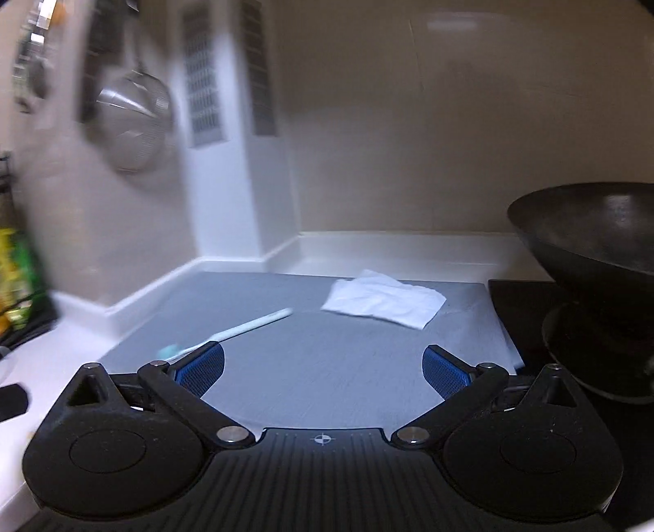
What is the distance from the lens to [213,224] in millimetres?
535

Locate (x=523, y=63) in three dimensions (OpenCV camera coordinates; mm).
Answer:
(348, -362, 354)

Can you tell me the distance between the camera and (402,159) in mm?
513

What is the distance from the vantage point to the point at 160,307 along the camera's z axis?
463mm

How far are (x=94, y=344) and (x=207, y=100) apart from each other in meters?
0.454

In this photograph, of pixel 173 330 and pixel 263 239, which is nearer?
pixel 173 330

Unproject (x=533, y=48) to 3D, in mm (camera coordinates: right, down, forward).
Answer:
(369, -393, 331)

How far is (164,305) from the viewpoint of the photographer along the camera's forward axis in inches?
18.30

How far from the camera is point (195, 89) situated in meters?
0.440

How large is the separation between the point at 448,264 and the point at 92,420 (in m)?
0.562

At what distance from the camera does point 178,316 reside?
0.431 meters

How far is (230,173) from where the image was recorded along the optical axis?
484 mm

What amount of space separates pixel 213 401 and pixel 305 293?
0.225 meters

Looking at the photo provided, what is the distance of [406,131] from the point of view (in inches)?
19.30

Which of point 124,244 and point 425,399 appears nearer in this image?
point 425,399

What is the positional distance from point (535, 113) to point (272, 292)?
547 millimetres

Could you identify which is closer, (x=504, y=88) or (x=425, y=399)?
(x=425, y=399)

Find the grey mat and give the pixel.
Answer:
[327,360]
